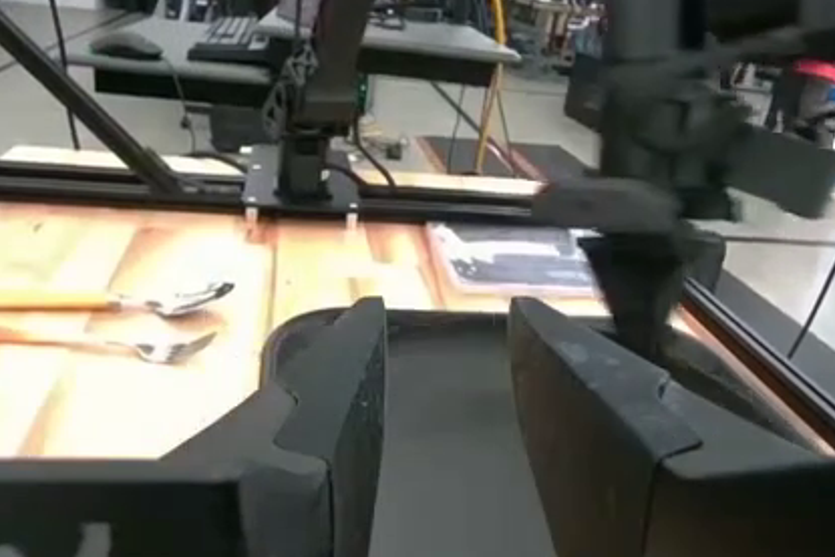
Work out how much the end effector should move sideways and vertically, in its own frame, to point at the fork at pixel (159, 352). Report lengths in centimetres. left: 18.1 cm; down: 20.9 cm
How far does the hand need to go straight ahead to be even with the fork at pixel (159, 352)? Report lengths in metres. 0.310 m
